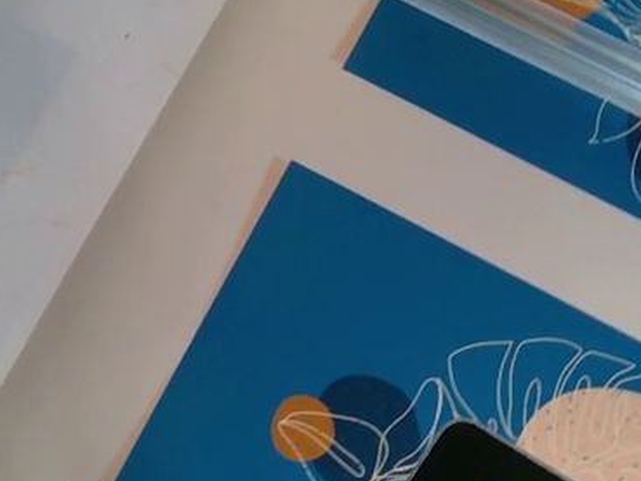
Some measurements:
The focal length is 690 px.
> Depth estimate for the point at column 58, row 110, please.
43.8 cm
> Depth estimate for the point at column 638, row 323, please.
70.0 cm
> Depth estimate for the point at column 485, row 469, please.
17.4 cm
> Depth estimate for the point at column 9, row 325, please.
52.9 cm
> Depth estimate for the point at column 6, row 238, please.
45.2 cm
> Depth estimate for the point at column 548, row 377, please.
68.1 cm
